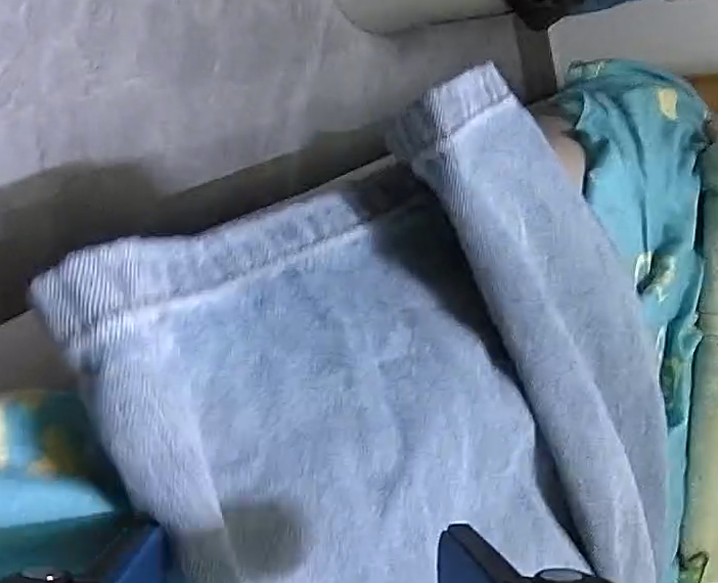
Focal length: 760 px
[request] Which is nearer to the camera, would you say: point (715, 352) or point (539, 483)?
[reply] Point (539, 483).
